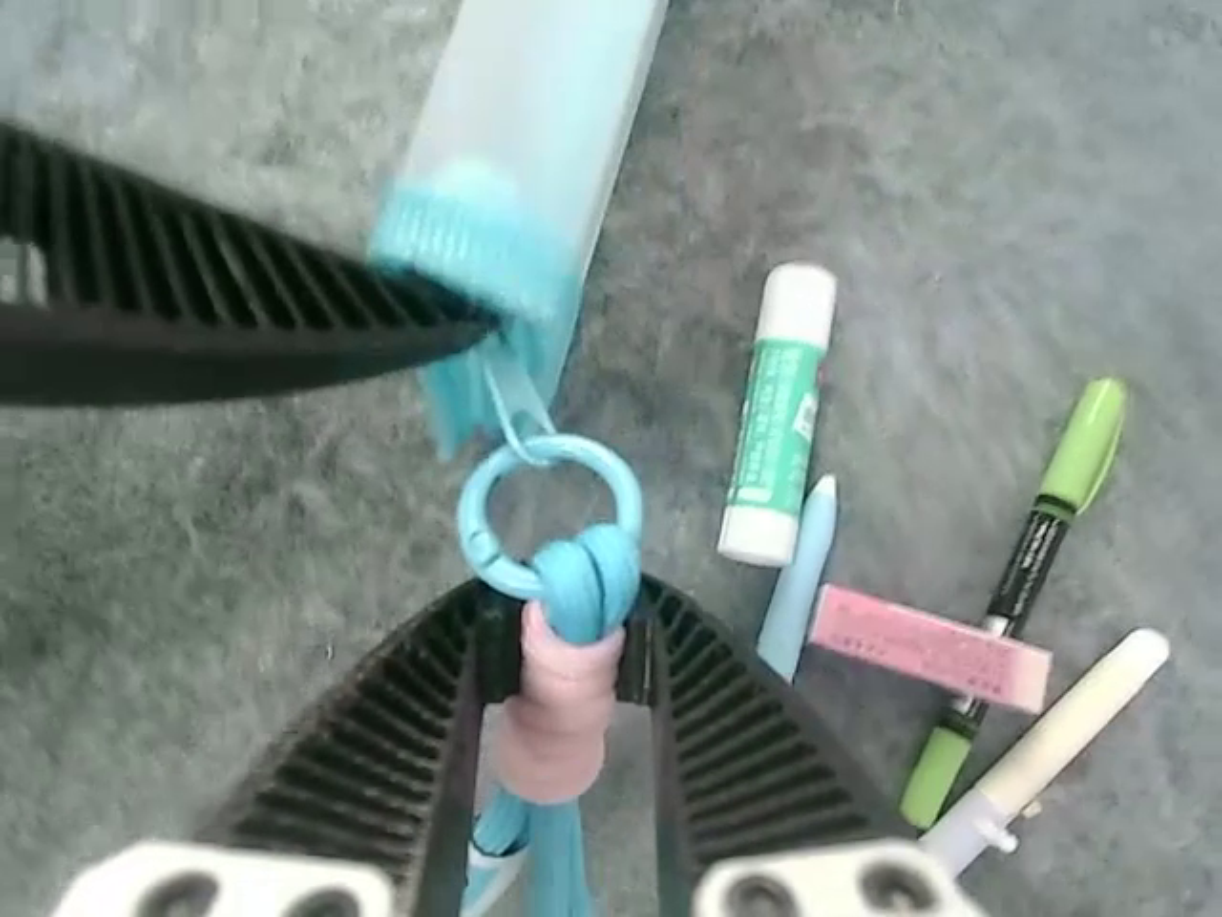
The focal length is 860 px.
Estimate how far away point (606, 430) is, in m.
0.236
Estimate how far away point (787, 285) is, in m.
0.237
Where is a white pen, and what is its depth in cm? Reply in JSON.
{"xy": [978, 820], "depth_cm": 22.2}
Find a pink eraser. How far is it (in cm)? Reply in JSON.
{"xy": [999, 669], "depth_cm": 22.0}
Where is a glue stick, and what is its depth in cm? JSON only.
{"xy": [799, 291], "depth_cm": 23.6}
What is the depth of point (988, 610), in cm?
24.3
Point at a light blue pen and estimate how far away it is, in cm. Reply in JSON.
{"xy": [787, 621], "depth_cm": 22.5}
